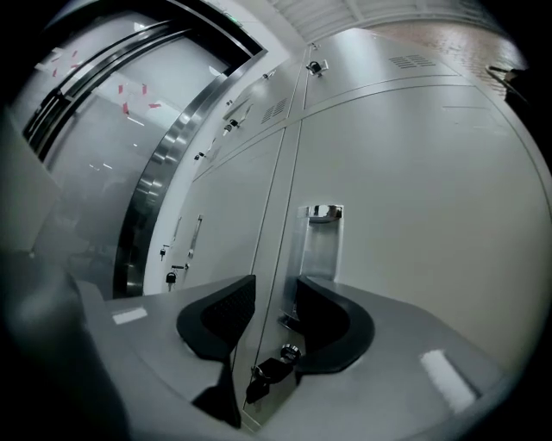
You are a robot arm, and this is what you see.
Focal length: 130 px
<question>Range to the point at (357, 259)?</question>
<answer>Approximately 7.8 cm</answer>
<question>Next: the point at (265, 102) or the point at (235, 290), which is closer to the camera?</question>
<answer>The point at (235, 290)</answer>
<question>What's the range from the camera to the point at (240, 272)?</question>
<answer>Approximately 14.6 cm</answer>
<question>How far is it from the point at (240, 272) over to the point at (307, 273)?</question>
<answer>Approximately 8.1 cm</answer>
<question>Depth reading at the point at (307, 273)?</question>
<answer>Approximately 11.1 cm</answer>
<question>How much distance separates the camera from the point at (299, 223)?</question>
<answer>Approximately 11.5 cm</answer>
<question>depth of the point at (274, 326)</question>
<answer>Approximately 9.7 cm</answer>
